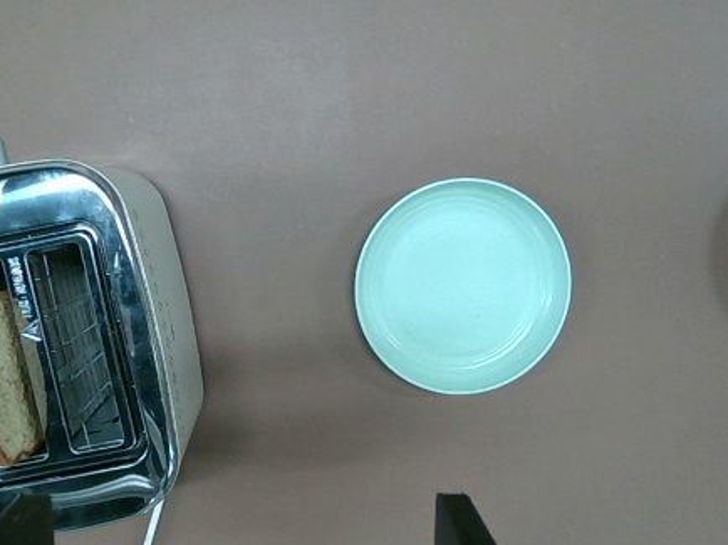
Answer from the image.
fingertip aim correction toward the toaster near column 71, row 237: 13 cm to the left; 6 cm up
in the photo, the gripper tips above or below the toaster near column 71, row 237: below
